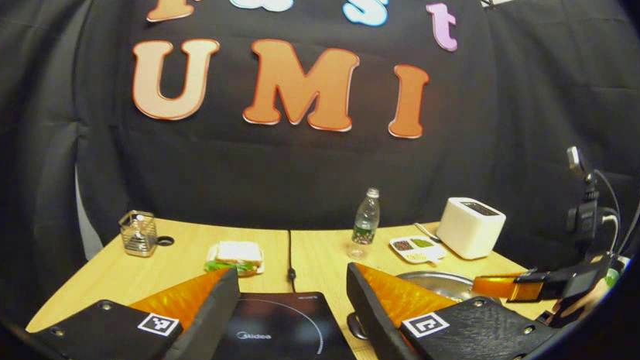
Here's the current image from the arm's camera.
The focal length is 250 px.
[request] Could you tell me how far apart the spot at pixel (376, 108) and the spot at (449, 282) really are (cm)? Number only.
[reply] 67.8
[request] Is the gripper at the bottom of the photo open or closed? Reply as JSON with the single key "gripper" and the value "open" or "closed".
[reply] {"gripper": "open"}
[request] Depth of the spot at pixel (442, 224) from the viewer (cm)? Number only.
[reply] 78.8
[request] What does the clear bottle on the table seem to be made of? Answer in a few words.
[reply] Clear plastic
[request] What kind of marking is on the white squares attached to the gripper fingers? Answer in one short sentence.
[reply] Each white square has a black-and-white marker pattern printed on it.
